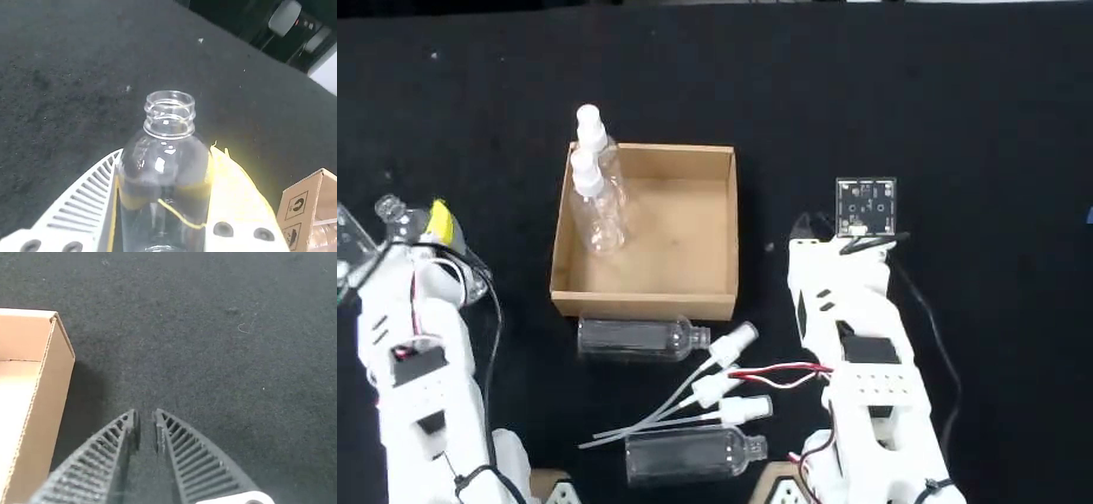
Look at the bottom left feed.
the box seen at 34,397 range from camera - 14.8 centimeters.
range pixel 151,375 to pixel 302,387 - 11.3 centimeters.
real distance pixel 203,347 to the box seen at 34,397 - 13.2 centimeters.
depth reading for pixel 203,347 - 22.9 centimeters.
